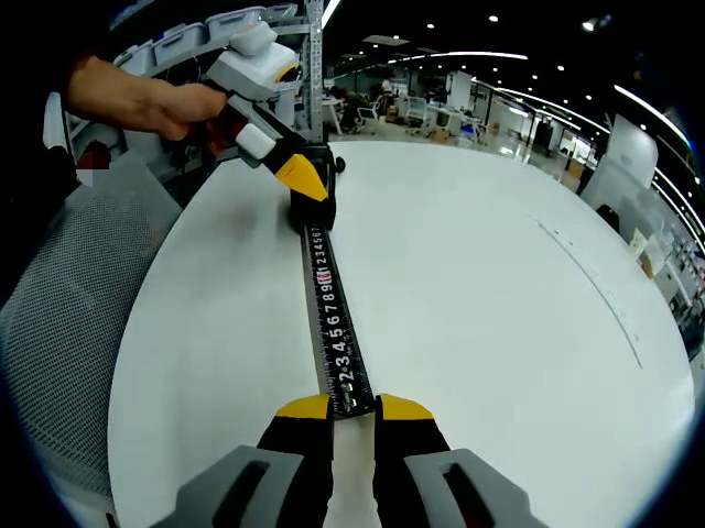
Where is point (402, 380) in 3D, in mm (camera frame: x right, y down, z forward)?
(30, 64, 137)

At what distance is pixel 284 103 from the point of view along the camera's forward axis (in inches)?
32.22

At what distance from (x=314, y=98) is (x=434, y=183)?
75.3 cm

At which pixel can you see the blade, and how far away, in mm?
(333,331), 139 mm

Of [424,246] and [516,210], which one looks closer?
[424,246]

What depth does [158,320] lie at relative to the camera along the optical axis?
0.151 metres

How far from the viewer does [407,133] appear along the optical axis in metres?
3.535

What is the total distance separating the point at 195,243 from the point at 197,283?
2.93 inches

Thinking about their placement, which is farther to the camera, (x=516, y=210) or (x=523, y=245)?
(x=516, y=210)

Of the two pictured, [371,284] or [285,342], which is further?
[371,284]

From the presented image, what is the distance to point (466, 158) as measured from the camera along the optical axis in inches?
20.36

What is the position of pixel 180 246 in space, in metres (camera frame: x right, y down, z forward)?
(-0.213, -0.040, 0.222)

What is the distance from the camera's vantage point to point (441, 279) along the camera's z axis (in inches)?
7.86

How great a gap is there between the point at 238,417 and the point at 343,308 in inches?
3.97

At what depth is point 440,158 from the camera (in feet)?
1.548

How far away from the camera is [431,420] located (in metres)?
0.078

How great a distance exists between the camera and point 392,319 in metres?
0.169

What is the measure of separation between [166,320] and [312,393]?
14.5 cm
